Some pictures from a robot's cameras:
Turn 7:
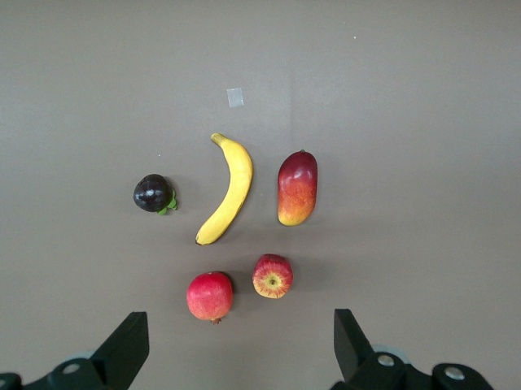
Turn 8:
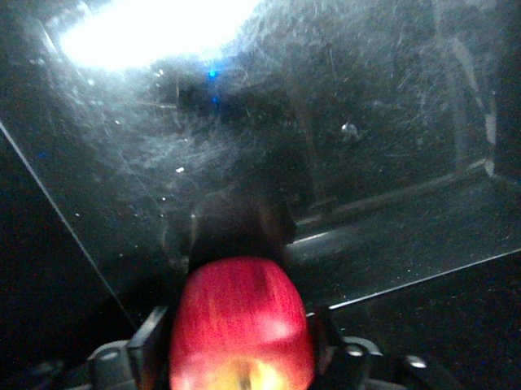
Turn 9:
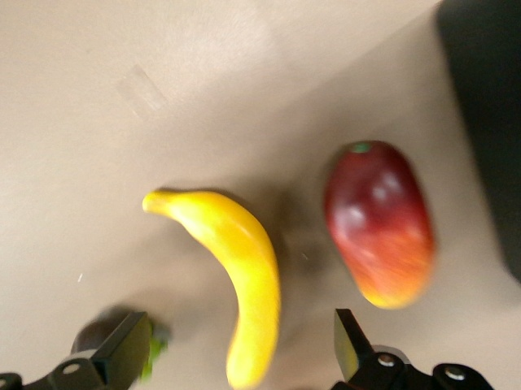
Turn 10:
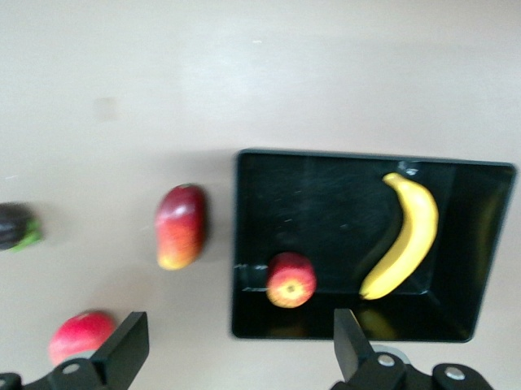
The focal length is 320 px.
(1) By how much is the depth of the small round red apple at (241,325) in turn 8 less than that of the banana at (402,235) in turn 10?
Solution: 13.5 in
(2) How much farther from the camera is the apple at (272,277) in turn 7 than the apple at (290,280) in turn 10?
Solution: 3.1 in
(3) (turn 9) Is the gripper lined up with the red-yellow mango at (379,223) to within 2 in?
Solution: no
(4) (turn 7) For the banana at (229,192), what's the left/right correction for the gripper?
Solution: 1.8 in left
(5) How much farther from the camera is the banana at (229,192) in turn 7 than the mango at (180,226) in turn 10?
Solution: 4.5 in
